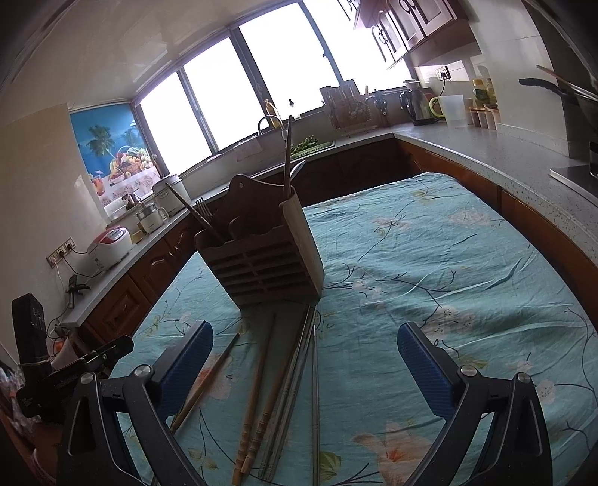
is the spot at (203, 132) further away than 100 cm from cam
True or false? True
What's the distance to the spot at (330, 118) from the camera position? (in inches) 54.8 in, roughly.
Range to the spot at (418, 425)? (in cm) Its depth is about 13.2 cm.
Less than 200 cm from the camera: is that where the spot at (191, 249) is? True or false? True
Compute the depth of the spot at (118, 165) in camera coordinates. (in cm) 149.9 cm.
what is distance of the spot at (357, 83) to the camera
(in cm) Its depth is about 150.2 cm.
